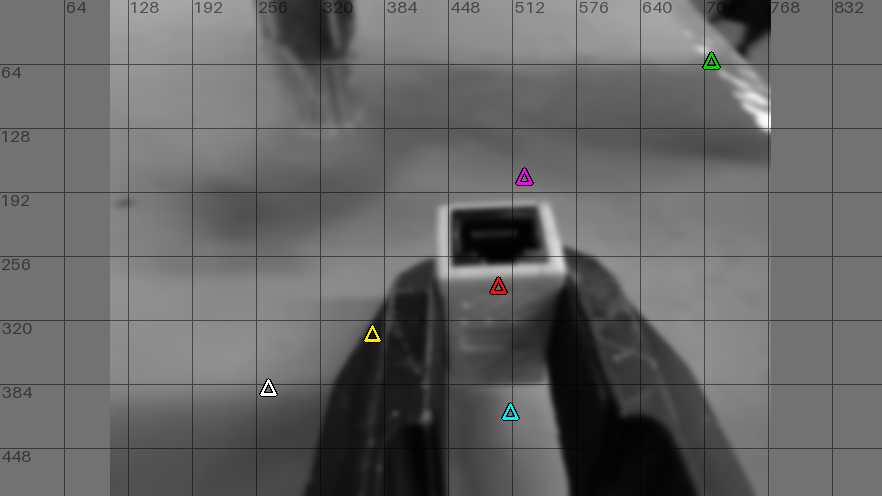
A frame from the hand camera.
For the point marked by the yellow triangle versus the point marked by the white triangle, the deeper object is the point marked by the white triangle.
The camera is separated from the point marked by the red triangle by 8 cm.
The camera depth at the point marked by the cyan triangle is 9 cm.
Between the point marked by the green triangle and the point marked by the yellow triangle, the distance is 23 cm.
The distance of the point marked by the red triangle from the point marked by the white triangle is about 5 cm.
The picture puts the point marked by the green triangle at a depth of 22 cm.
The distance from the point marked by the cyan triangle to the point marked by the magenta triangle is 8 cm.
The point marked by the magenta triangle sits 15 cm from the camera.
